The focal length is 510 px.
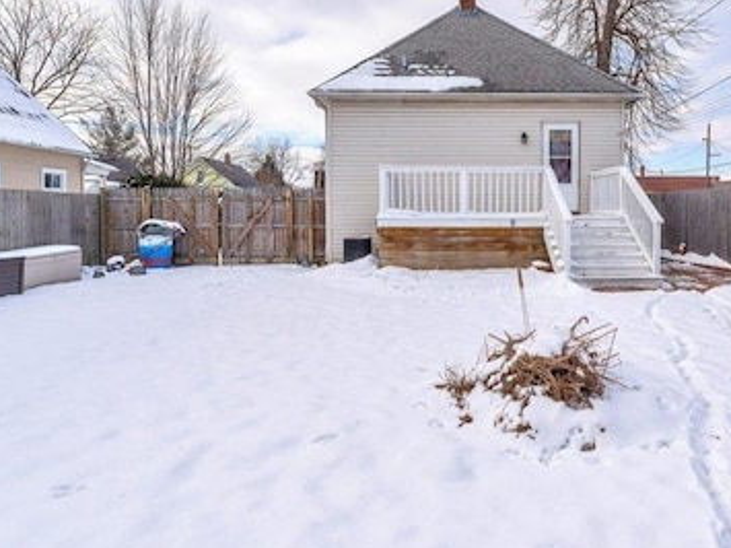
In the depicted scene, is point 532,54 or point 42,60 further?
point 42,60

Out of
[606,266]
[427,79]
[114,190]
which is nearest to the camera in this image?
[606,266]

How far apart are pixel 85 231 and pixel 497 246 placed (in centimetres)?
991

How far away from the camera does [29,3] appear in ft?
79.3

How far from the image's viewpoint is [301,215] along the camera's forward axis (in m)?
13.2

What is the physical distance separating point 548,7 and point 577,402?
54.5ft

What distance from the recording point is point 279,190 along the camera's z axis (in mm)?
13316

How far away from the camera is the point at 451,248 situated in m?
9.16

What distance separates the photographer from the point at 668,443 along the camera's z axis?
2840 millimetres

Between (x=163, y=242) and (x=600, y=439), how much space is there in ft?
38.0

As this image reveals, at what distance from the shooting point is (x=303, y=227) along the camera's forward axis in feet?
43.3

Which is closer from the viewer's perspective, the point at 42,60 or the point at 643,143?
the point at 643,143

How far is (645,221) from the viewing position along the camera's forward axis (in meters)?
7.81

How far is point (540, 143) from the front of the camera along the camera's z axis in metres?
10.3

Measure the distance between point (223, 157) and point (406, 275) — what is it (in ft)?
102

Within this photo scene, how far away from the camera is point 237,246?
13.4 metres

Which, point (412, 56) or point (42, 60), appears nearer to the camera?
point (412, 56)

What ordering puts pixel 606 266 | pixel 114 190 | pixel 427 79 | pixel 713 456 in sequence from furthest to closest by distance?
pixel 114 190
pixel 427 79
pixel 606 266
pixel 713 456

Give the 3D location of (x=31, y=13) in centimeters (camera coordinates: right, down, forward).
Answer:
(-1442, -1169, 2434)

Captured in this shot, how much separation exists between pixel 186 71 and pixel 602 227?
20.7m

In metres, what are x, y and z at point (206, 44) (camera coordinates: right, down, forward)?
(-6.79, -10.25, 23.05)

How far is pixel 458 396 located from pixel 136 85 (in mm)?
23878

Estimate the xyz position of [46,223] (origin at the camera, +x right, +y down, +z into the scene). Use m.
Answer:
(-6.47, -1.15, 11.88)
